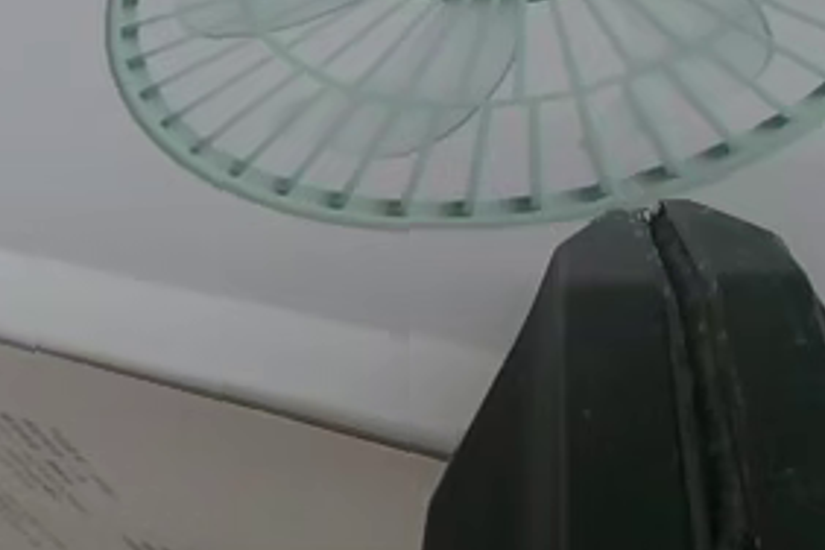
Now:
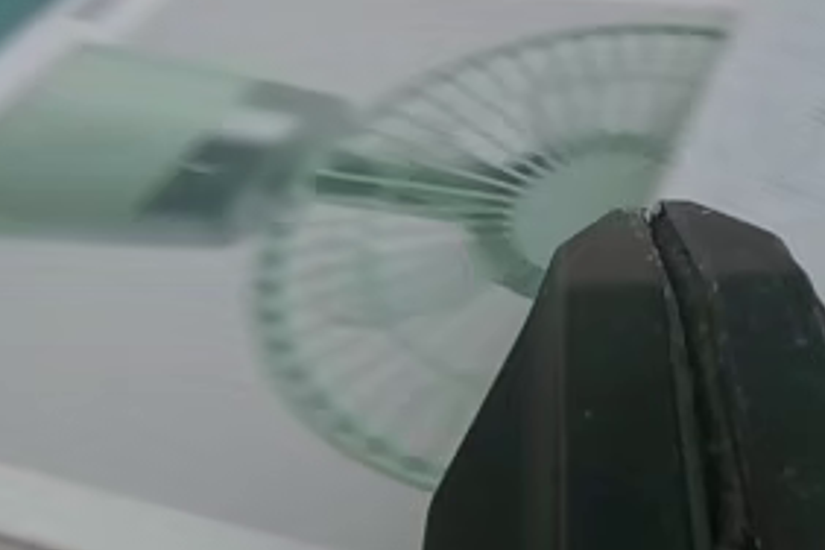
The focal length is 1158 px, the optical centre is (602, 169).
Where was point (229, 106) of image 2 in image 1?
out of view
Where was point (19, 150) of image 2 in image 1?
out of view
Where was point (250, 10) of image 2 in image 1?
out of view
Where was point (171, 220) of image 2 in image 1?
out of view
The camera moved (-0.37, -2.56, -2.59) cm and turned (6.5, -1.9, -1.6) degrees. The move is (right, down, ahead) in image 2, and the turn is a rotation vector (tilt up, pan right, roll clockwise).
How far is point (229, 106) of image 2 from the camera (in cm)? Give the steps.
In image 1: out of view, so can't triangulate
Depth by eye ~ 22.1 cm
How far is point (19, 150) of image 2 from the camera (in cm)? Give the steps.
In image 1: out of view, so can't triangulate
Depth by eye ~ 21.7 cm
